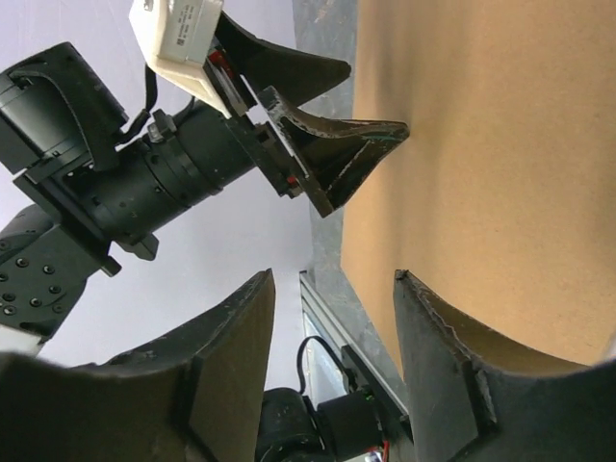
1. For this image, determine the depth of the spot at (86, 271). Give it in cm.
Estimated at 26.8 centimetres.
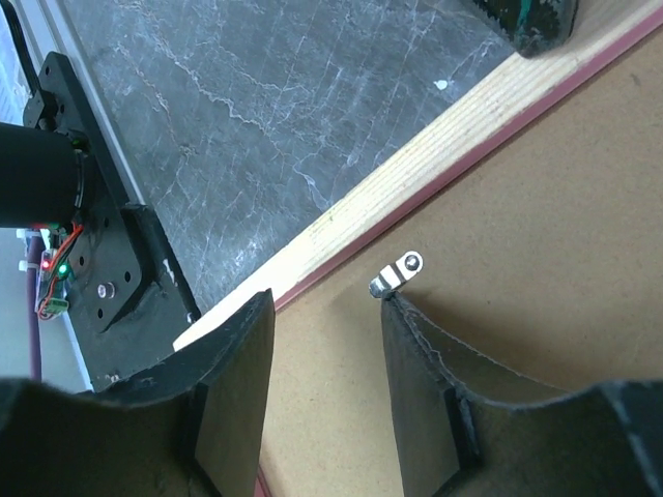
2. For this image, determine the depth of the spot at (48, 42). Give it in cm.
Estimated at 34.3 centimetres.
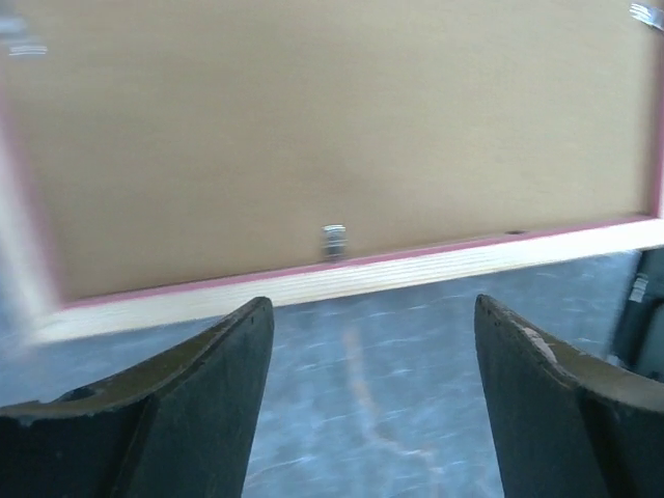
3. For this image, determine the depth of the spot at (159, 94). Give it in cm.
Estimated at 20.9 centimetres.
